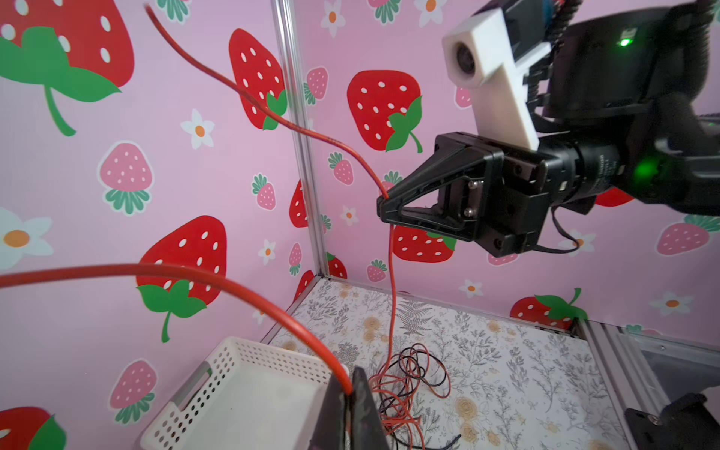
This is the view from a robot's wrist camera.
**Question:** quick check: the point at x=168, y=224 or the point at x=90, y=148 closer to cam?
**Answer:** point at x=90, y=148

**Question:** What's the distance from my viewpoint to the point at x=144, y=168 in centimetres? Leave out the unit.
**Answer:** 39.1

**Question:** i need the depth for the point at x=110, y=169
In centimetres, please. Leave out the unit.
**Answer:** 35.4

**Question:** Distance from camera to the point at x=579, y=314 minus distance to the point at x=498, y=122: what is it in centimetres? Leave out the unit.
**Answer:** 43.1

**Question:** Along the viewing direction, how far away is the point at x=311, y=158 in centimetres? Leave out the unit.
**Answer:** 72.7

